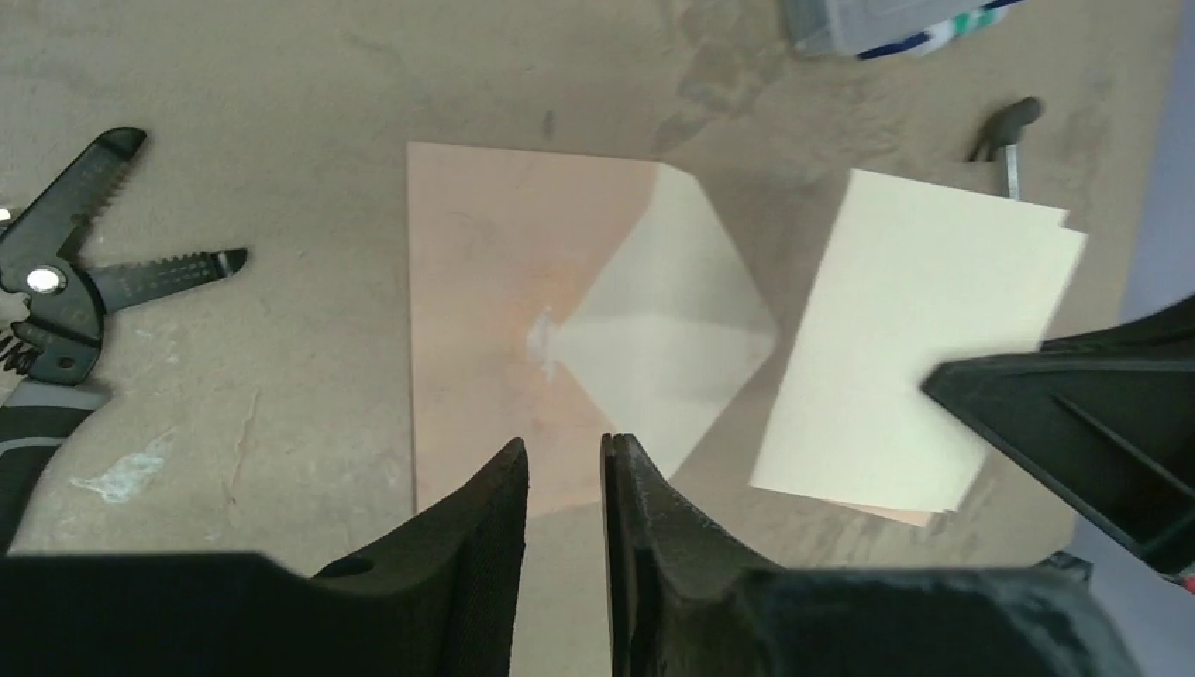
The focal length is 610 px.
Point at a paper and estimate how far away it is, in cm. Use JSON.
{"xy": [947, 264], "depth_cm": 18.1}
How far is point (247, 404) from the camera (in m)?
0.208
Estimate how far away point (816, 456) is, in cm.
20.1
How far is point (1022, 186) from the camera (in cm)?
45.3
